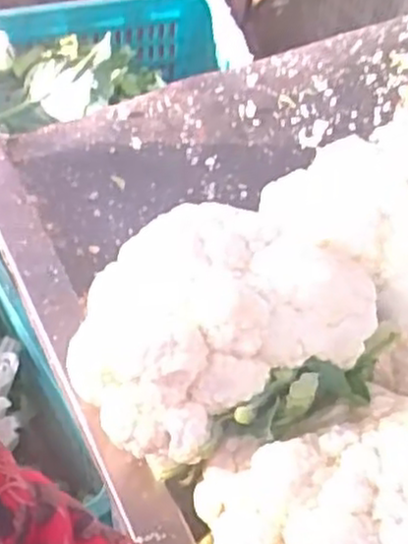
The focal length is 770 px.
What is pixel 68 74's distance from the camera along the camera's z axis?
1040 millimetres

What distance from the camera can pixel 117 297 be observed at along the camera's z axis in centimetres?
45.3

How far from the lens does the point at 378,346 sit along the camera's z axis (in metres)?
0.478

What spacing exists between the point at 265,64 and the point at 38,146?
0.269 metres

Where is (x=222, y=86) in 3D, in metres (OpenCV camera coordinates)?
(0.018, -0.192, 0.818)

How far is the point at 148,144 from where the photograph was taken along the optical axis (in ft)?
2.498

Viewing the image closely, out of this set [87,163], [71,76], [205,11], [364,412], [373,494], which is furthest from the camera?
[205,11]

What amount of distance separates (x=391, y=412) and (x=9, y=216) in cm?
32.9

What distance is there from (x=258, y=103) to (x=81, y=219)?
0.239 metres

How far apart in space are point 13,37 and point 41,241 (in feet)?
2.006

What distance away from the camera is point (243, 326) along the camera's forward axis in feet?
1.322

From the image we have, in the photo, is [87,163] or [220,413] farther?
[87,163]

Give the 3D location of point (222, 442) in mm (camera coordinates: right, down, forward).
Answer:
(11, 97, 436)

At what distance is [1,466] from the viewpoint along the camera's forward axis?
0.312m

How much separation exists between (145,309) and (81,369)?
58 mm

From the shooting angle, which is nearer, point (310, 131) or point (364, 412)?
point (364, 412)

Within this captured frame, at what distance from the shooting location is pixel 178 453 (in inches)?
16.66

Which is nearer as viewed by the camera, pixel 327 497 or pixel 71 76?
pixel 327 497

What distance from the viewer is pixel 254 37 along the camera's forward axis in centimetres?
134.5

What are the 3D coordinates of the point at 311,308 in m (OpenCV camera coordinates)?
(0.056, 0.020, 0.416)

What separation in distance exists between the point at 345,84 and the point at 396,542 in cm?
56.3

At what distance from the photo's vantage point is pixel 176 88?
32.18 inches

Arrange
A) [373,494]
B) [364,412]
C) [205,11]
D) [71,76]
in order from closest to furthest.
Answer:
1. [373,494]
2. [364,412]
3. [71,76]
4. [205,11]
